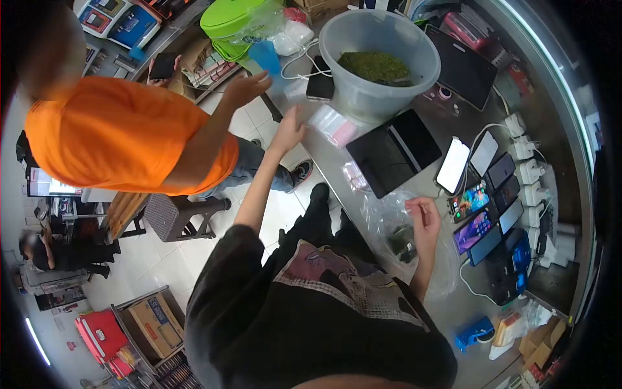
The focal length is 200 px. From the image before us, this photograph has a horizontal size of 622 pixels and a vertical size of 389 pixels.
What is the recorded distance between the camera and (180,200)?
3.166 ft

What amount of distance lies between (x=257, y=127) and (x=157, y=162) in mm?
1260

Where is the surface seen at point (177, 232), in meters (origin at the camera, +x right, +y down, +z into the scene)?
(-0.733, 0.211, 0.985)

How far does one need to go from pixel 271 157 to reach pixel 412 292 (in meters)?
0.398

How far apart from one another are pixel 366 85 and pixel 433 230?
0.286m

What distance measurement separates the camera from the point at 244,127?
134.9cm

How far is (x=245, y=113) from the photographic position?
4.443 feet

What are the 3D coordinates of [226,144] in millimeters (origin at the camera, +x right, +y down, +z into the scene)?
(-213, -143, 508)

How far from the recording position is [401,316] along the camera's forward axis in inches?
8.16

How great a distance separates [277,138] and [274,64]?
0.322 meters

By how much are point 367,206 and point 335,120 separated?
247mm

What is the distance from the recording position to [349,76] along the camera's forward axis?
0.986 feet

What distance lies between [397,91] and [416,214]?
22.5 cm

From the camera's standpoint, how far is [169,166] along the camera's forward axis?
0.228 metres

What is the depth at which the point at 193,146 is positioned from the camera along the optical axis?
13.18 inches

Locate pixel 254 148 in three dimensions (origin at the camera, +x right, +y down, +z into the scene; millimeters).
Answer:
(-164, -158, 637)

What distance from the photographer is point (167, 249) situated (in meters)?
1.497

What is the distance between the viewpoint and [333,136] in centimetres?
51.2
